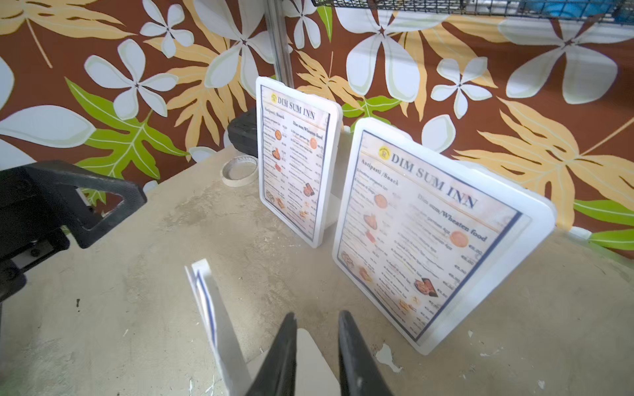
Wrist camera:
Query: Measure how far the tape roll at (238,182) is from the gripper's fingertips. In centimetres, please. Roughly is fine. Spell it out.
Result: forty-four centimetres
